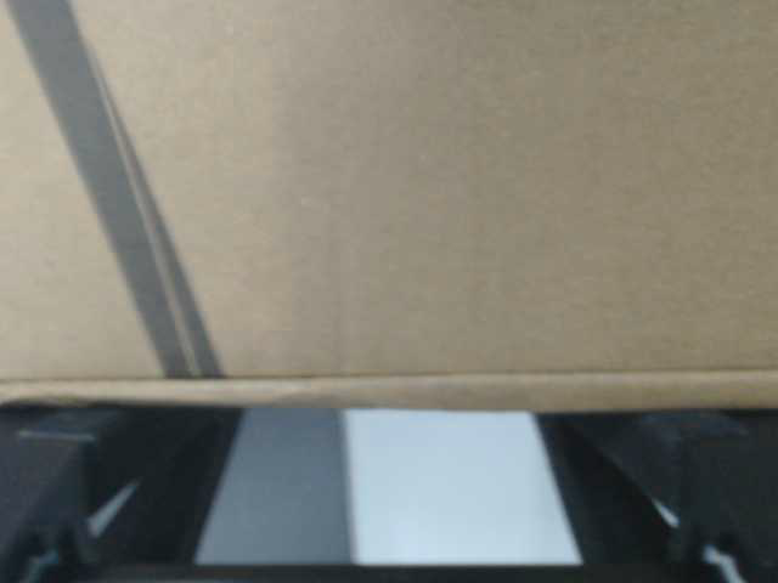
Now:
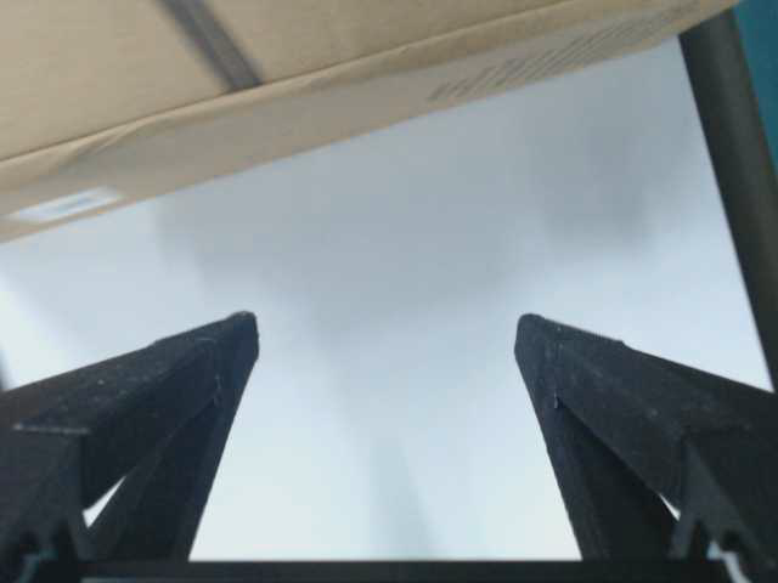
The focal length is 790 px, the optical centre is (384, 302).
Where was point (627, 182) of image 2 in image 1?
out of view
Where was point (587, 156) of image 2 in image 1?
out of view
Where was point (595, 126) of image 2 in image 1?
out of view
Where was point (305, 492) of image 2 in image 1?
out of view
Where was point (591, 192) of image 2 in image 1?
out of view
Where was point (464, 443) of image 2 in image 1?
out of view
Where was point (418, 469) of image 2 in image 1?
out of view
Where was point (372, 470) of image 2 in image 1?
out of view
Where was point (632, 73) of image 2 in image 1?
out of view
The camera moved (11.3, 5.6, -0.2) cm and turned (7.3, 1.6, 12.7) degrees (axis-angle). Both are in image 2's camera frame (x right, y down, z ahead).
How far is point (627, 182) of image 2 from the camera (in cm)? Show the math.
Match in image 1: out of view, so can't triangulate
Depth: about 25.6 cm
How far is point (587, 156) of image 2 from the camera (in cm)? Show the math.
Match in image 1: out of view, so can't triangulate
Depth: about 25.4 cm
